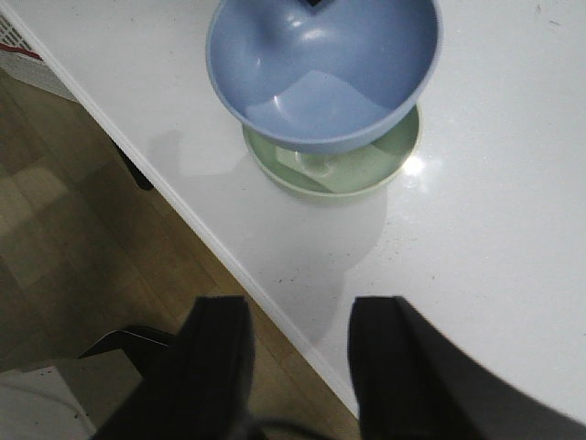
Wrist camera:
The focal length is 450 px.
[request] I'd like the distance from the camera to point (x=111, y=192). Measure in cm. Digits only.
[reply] 125.0
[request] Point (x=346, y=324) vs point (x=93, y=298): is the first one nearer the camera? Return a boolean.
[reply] True
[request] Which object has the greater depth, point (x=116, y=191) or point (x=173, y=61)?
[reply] point (x=116, y=191)
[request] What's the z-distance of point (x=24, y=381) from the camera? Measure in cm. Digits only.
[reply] 62.4
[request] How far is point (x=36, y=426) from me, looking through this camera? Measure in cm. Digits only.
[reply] 58.3
